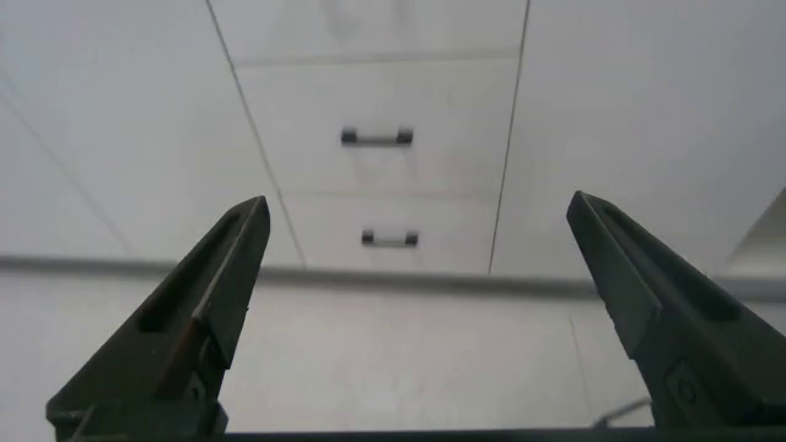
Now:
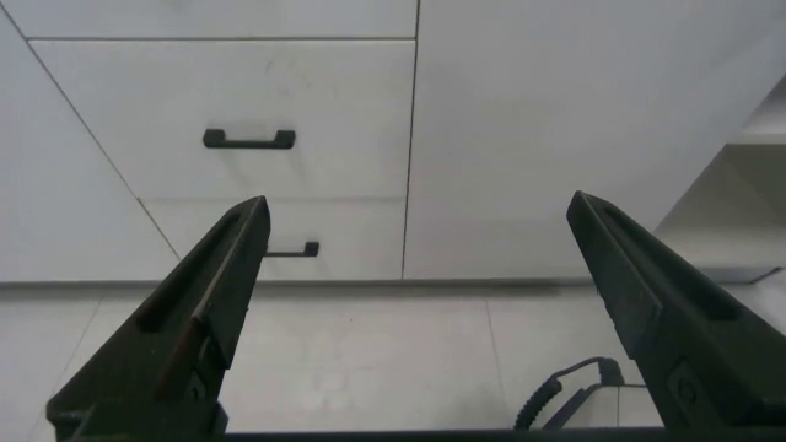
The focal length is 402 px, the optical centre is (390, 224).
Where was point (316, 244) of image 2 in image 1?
[415, 237]
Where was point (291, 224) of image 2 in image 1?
[397, 216]
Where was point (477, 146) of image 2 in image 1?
[567, 146]
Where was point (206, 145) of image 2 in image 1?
[341, 142]
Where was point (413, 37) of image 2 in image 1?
[518, 48]
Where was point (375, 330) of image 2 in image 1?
[460, 325]
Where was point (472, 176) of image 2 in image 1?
[561, 174]
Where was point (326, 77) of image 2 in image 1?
[444, 87]
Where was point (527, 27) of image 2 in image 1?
[615, 41]
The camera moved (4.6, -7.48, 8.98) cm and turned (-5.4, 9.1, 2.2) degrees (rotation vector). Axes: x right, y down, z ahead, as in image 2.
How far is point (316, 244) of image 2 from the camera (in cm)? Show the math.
Match in image 1: (415, 237)
Lens distortion: small
With the camera's turn undone = (415, 237) rotated by (5.4, -9.1, -2.2) degrees = (351, 199)
Disparity in y = 199 - 244 = -45 px
Pixels from centre = 199 - 224 = -25 px
Depth = (focal length · move down - pixels from centre · move ahead) / disparity = (402 · (-7.48) - (-25) · 8.98) / (-45) = (-3006.96 - (-224.5)) / (-45) = -2782.46 / (-45) = 61.8 cm
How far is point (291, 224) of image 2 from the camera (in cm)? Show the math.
Match in image 1: (397, 216)
Lens distortion: small
With the camera's turn undone = (397, 216) rotated by (5.4, -9.1, -2.2) degrees = (332, 179)
Disparity in y = 179 - 224 = -45 px
Pixels from centre = 179 - 224 = -45 px
Depth = (focal length · move down - pixels from centre · move ahead) / disparity = (402 · (-7.48) - (-45) · 8.98) / (-45) = (-3006.96 - (-404.1)) / (-45) = -2602.86 / (-45) = 57.8 cm
